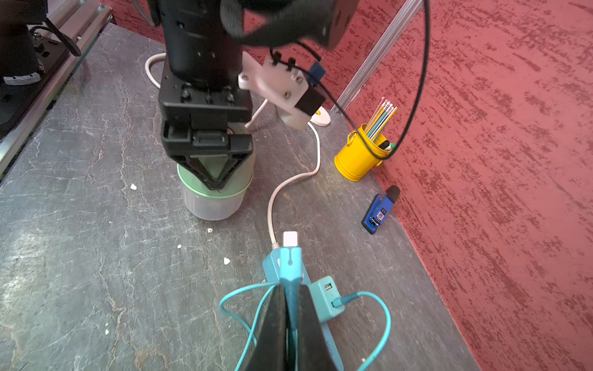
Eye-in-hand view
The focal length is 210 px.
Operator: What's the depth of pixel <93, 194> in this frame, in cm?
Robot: The depth is 25.7 cm.
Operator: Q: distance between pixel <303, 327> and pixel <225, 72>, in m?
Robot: That's roughly 0.165 m.
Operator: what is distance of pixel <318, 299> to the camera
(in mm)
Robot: That's 251 mm.
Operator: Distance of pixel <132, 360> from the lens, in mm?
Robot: About 196 mm from the camera.
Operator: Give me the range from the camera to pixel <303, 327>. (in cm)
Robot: Depth: 7.0 cm.
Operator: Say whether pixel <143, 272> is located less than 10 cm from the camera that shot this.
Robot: No.
